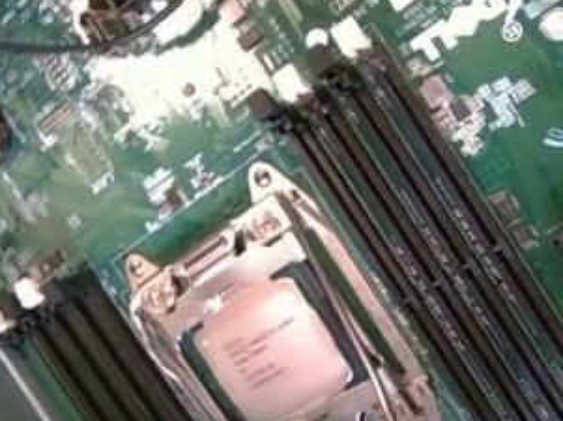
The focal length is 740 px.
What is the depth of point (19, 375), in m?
0.27
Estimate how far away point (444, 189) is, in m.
0.21
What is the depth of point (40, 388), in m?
0.27
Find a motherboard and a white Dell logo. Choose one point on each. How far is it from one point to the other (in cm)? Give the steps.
Motherboard: at (519, 159), depth ≈ 20.4 cm
White Dell logo: at (485, 4), depth ≈ 19.6 cm
Gap in the image plane ≈ 4.2 cm
Depth gap = 20.4 - 19.6 = 0.8 cm
Total distance = √(gap in the image plane² + depth gap²) = √(4.2² + 0.8²) = 4.3 cm
